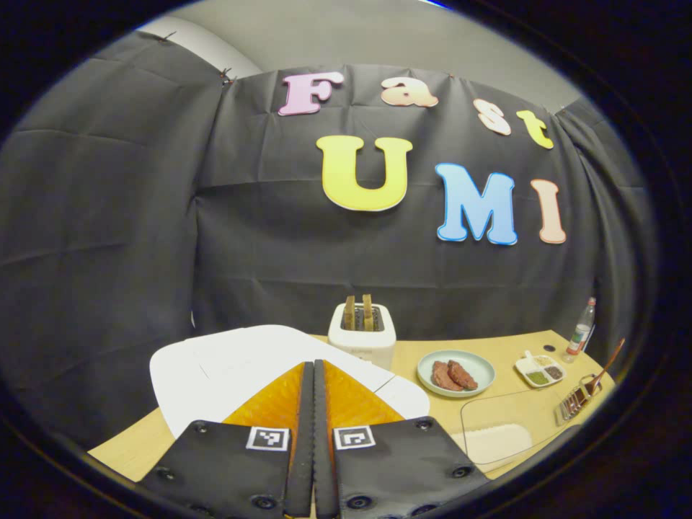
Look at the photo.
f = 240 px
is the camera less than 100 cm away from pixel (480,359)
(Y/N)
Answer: Y
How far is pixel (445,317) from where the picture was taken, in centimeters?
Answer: 77.1 cm
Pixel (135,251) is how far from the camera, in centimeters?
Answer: 53.4 cm
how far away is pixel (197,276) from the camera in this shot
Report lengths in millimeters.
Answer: 817 mm
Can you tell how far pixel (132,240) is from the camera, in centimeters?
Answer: 51.8 cm
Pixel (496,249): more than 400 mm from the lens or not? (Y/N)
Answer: Y
